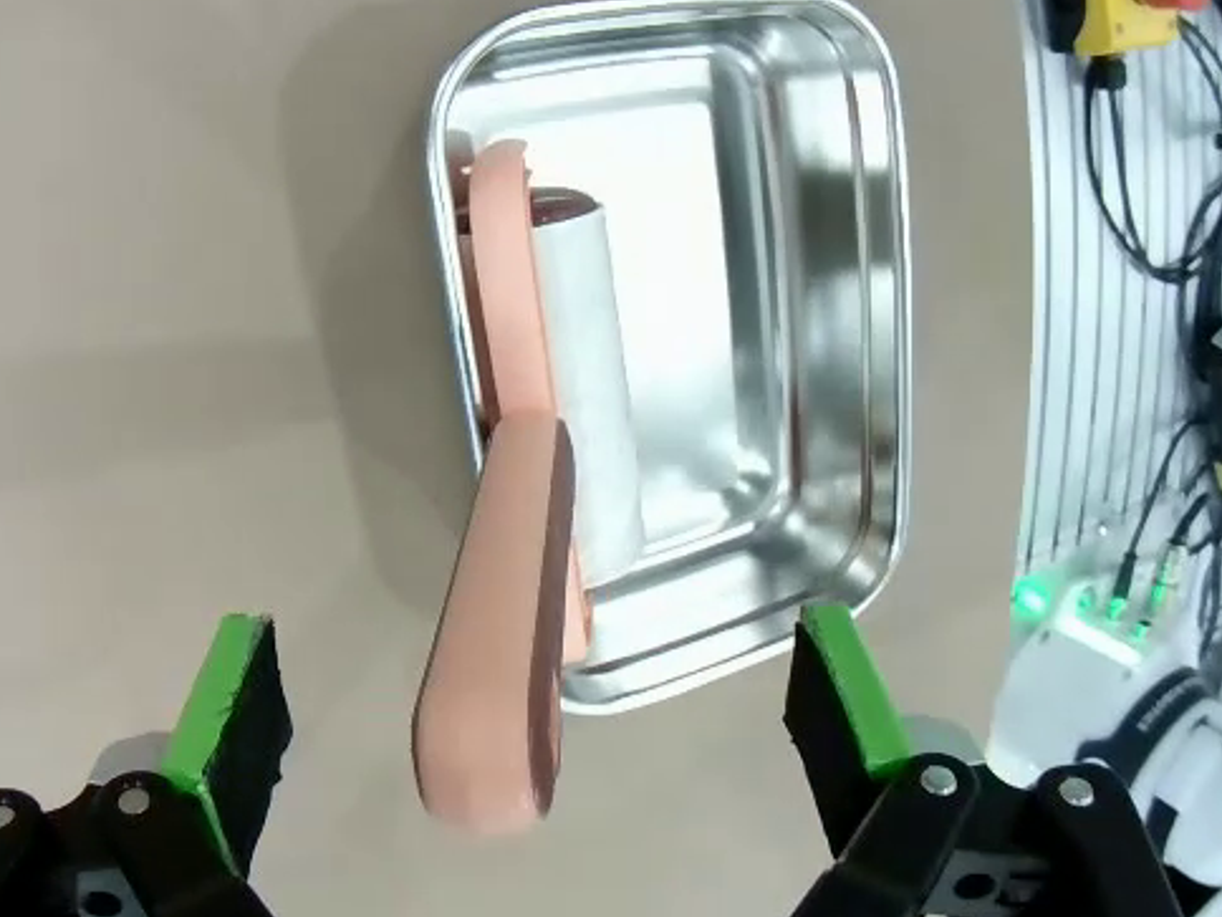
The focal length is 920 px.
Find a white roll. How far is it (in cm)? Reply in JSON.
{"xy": [571, 248], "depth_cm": 21.8}
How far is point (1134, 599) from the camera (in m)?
0.57
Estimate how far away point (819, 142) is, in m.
0.25
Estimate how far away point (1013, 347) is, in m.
0.34
